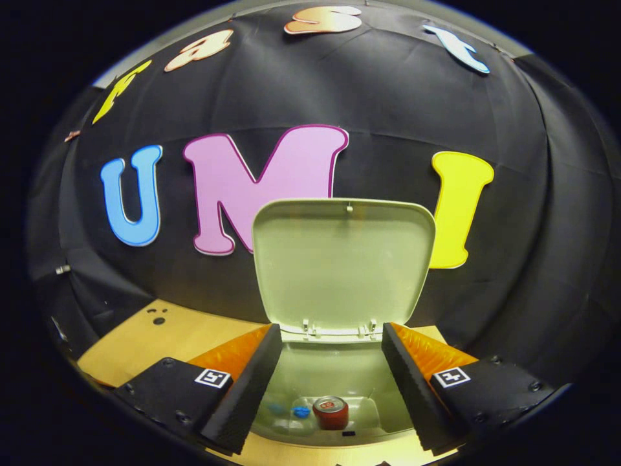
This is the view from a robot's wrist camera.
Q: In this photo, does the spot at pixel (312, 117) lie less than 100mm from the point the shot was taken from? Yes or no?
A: no
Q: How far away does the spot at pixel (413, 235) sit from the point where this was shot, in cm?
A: 19.1cm.
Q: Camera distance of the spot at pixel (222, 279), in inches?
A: 20.0in from the camera.
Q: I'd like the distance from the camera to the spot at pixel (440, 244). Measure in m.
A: Somewhere near 0.385m.
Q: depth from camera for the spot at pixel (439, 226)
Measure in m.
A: The camera is 0.369m from the spot at pixel (439, 226).
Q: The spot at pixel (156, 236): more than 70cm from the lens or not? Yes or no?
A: no
